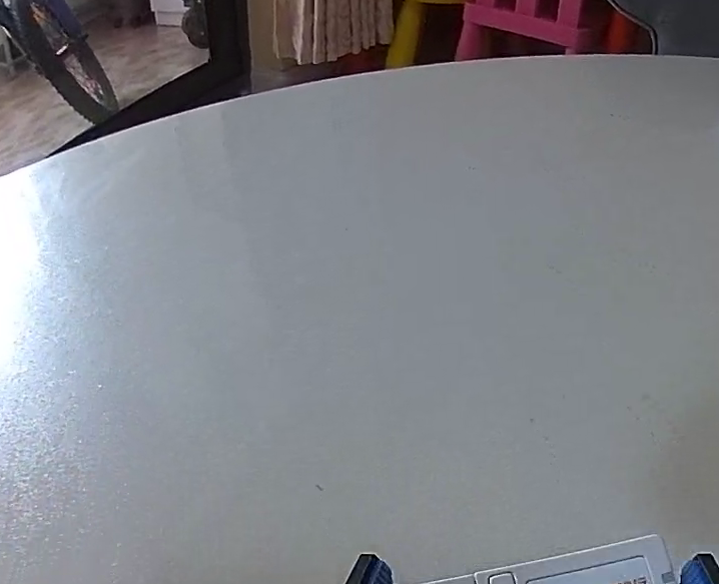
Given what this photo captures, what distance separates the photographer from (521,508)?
0.743 ft

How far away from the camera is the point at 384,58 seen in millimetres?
1552

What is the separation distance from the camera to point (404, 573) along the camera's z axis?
0.699 feet

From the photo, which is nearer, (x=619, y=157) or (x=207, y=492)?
(x=207, y=492)

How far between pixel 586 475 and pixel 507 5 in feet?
3.911

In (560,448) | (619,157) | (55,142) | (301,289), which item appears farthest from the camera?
(55,142)

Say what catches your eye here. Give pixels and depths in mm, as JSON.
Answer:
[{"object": "white table", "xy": [290, 304], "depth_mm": 327}]

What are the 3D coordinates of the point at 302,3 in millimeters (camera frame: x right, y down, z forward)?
(-169, -666, 1323)

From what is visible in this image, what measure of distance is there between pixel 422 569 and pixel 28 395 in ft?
0.771

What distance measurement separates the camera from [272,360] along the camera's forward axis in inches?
11.78

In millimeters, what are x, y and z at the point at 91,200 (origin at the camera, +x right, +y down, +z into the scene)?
(-208, -76, 440)

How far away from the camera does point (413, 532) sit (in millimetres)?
225

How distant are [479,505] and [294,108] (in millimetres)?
376

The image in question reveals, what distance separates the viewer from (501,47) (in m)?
1.322

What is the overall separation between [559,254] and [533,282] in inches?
1.18

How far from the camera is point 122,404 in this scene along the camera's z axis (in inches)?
11.48

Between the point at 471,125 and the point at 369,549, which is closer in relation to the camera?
the point at 369,549

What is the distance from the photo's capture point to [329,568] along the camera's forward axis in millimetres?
219
